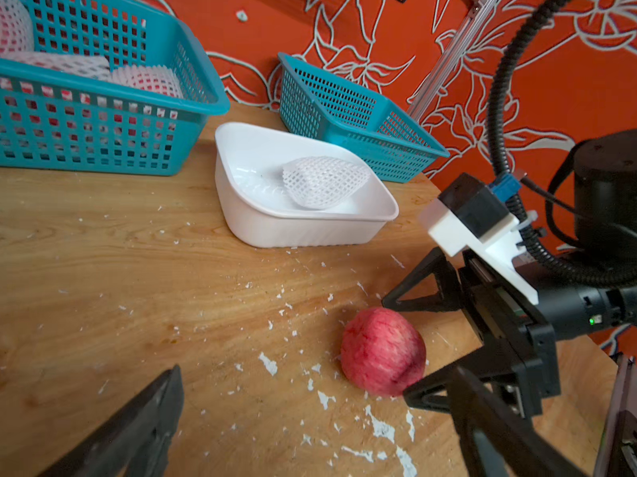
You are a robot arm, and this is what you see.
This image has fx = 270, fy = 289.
Q1. If I'm looking through this camera, how far away is the spot at (x=184, y=35)?
A1. Approx. 347mm

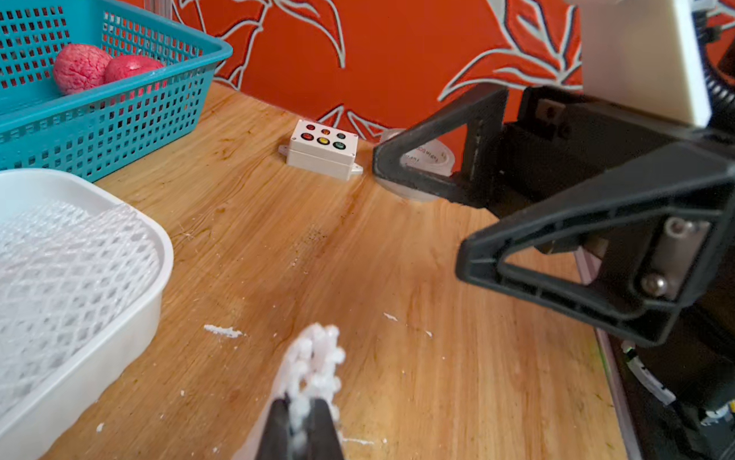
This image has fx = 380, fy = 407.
Q2. If I'm looking through this camera, how far away is the spot at (x=398, y=26)?
A2. Approx. 572mm

